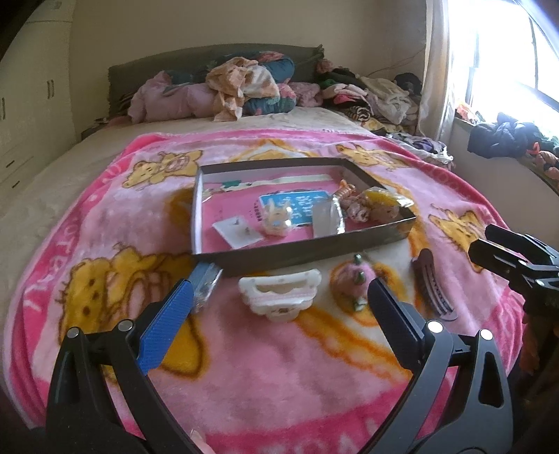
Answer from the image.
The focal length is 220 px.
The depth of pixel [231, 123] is 0.925 m.
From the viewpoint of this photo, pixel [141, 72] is 1.350 m away.
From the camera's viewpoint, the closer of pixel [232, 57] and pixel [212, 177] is pixel [212, 177].
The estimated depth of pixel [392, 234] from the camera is 0.267 m.
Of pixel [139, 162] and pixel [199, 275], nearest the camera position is pixel [199, 275].
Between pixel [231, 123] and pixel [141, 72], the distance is 1.500 m.
